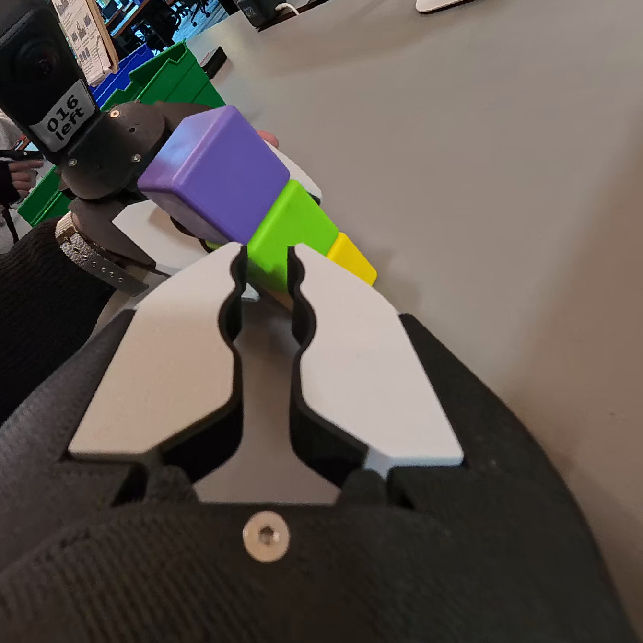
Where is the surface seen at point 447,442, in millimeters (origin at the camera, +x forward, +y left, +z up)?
(74, -20, -20)

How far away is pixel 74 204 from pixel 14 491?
0.197 m

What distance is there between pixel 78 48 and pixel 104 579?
4.872ft

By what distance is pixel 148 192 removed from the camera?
0.143m

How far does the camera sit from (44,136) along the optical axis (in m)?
0.182

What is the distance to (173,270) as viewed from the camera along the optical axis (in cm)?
18.5

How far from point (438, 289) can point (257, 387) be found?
0.383 ft

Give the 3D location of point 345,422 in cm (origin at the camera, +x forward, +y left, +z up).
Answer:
(7.4, -0.3, -1.7)

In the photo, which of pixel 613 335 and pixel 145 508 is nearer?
pixel 145 508

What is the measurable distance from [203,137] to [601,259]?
0.165m

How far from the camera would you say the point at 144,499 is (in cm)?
6.4

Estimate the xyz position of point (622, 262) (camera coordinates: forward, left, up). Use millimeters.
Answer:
(167, -114, 26)

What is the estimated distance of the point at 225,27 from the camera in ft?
2.540

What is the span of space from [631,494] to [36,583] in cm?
15.7

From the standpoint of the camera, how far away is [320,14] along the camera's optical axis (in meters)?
0.474

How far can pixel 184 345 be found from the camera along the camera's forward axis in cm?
8.3

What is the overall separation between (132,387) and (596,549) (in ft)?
0.253

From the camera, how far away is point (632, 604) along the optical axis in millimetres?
130

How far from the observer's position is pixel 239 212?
14.9 centimetres
